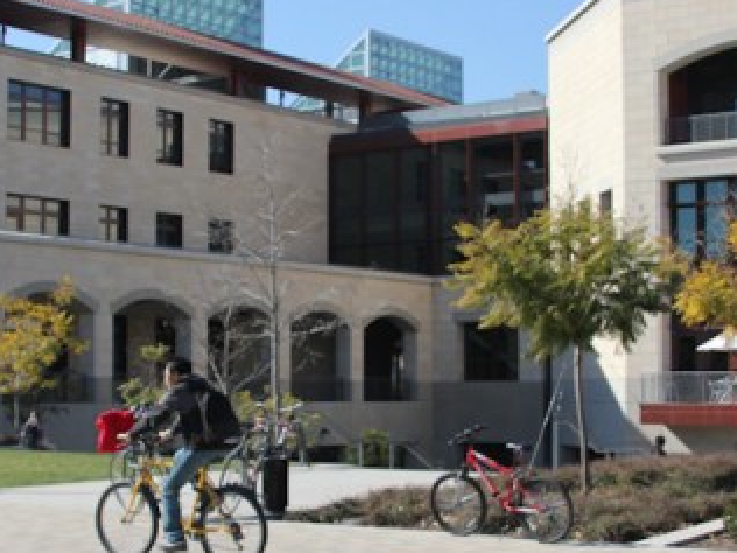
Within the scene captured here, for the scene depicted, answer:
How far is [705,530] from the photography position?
1442cm

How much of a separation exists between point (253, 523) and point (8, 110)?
126 ft

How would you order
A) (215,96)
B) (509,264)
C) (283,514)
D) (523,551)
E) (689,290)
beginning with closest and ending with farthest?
(523,551), (283,514), (509,264), (689,290), (215,96)

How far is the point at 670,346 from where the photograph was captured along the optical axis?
43.3 meters

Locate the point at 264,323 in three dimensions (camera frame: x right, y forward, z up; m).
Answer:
(-3.52, 47.00, -1.58)

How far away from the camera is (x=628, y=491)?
17561 millimetres

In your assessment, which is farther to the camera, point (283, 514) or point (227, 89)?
point (227, 89)

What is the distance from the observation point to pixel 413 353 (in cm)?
5383

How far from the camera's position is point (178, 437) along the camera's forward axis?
12.0m

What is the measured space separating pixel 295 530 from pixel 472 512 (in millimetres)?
2000

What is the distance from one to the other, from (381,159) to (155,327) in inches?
517

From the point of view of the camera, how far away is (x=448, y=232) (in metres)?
54.7

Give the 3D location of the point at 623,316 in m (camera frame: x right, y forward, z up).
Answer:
(3.68, 20.10, -0.58)

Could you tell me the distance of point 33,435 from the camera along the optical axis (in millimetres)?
34831

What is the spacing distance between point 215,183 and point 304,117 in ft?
18.4

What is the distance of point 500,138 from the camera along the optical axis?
54308mm

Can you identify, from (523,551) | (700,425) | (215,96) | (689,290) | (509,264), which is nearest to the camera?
(523,551)

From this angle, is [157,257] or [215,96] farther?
[215,96]

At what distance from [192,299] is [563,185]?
1352 cm

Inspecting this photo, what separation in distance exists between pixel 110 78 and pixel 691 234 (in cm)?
2173

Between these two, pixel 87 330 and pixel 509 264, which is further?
pixel 87 330

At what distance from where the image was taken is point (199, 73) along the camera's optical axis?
5967 centimetres

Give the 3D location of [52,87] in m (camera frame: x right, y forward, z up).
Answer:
(-11.19, 49.28, 6.68)
